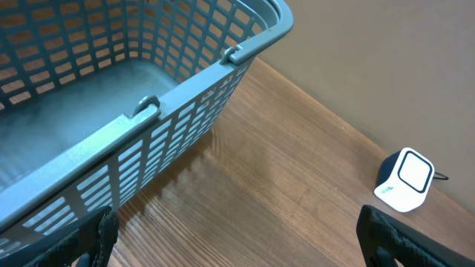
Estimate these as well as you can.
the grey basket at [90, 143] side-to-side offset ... 8.2 centimeters to the left.
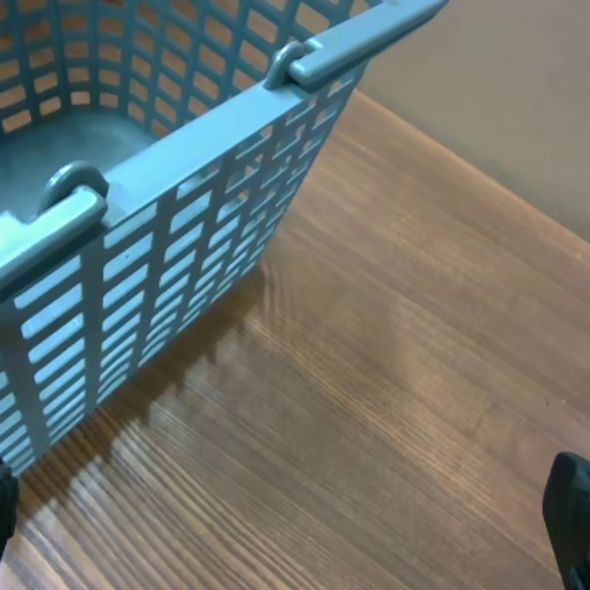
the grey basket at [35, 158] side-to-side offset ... 21.0 centimeters to the left.
